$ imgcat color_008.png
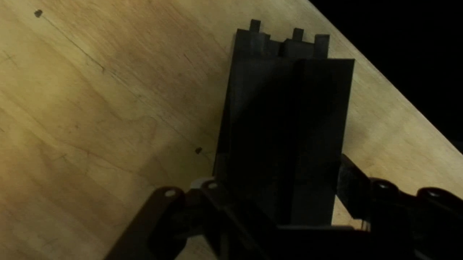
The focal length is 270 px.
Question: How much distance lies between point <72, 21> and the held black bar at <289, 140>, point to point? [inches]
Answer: 7.3

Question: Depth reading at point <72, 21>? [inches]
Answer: 8.0

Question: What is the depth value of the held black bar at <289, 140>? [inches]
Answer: 5.7

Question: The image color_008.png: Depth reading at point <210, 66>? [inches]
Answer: 8.4

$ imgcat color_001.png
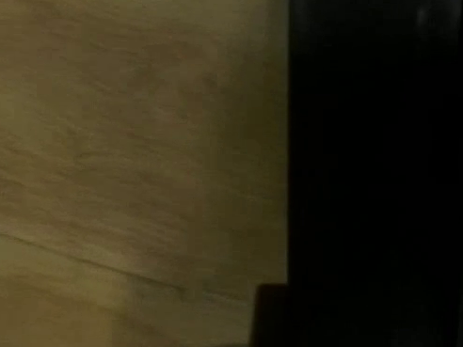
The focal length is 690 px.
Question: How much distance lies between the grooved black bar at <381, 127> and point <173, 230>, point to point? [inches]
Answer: 3.7

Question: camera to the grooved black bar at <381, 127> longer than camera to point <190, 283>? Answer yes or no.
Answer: No.

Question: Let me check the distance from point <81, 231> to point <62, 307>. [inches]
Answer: 1.0

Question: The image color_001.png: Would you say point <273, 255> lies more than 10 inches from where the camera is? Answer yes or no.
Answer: No.

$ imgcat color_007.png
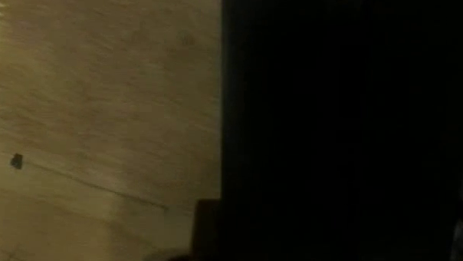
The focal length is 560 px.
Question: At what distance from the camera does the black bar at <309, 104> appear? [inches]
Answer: 5.4

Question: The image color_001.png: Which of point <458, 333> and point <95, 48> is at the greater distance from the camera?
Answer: point <95, 48>

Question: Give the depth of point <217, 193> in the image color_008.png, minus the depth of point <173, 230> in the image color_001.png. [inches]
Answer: -3.7

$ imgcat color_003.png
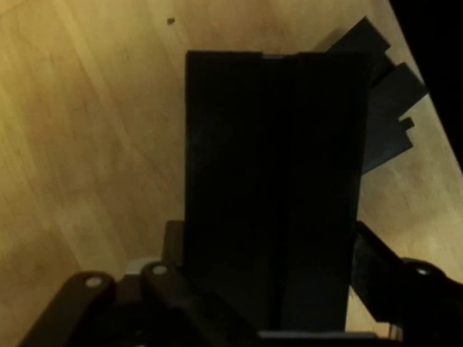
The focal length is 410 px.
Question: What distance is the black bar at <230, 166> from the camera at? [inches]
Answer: 5.8

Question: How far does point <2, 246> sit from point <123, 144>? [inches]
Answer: 5.2

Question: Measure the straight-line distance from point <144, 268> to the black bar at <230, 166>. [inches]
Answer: 1.9

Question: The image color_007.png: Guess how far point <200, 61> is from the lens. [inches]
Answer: 7.9

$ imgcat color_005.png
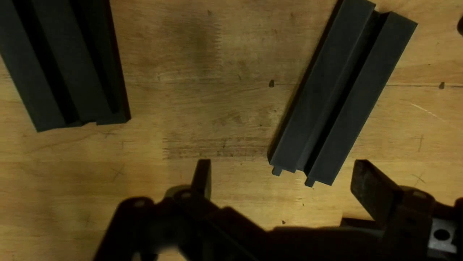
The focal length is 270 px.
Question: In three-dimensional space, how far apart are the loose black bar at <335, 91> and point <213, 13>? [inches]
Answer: 4.7

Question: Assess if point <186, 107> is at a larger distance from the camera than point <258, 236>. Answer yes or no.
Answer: Yes.

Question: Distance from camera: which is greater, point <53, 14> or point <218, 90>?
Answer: point <218, 90>

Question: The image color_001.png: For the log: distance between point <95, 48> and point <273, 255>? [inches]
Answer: 3.1

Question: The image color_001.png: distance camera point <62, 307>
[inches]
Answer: 8.7

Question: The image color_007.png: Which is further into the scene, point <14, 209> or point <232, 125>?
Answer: point <14, 209>

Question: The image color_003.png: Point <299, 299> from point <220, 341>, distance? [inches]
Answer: 3.2

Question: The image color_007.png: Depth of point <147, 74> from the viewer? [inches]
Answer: 8.1

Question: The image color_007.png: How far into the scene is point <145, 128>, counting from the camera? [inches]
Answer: 8.2

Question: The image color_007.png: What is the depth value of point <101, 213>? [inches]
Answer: 8.6

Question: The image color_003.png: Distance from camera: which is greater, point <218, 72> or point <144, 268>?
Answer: point <218, 72>

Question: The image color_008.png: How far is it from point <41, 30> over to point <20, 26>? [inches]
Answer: 0.6

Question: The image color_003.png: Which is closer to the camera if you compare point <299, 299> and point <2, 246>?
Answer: point <299, 299>

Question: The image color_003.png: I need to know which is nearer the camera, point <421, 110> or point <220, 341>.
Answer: point <220, 341>

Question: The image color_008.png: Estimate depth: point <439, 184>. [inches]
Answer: 9.2

